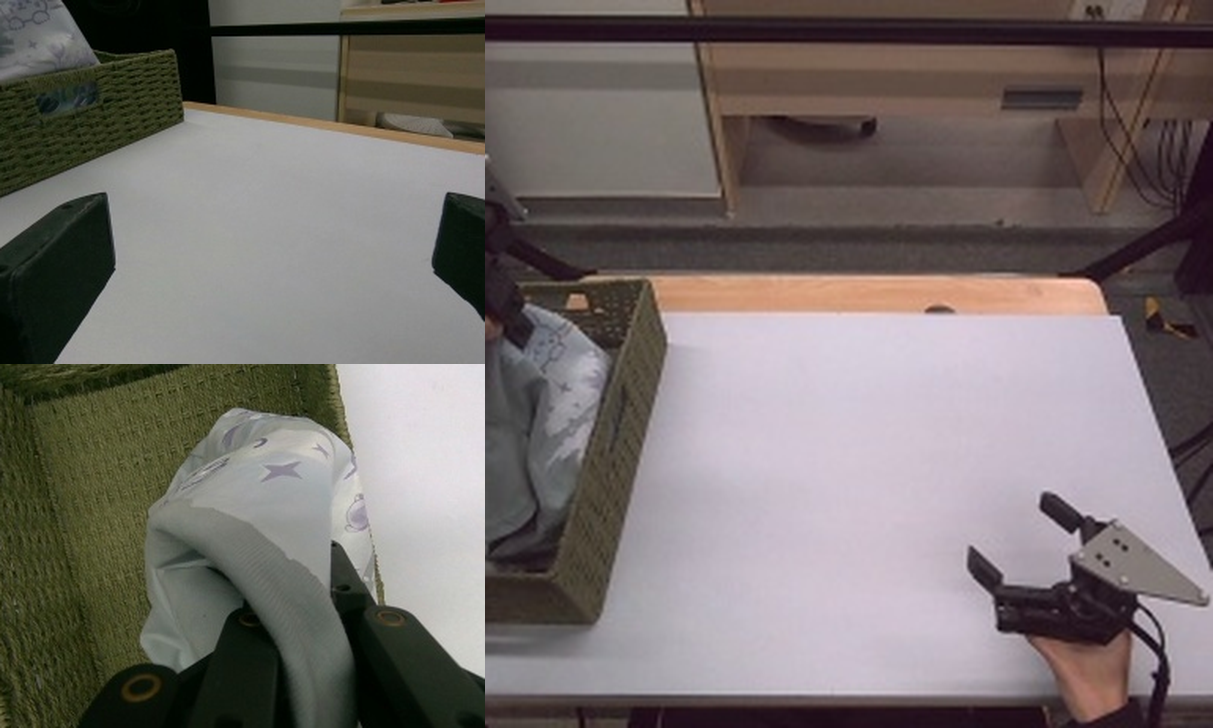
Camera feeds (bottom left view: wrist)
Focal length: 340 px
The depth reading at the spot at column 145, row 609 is 33.0 centimeters.
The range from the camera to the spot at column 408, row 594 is 31.5 centimeters.
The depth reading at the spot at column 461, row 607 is 31.1 centimeters.
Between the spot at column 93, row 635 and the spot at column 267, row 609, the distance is 31.0 centimeters.
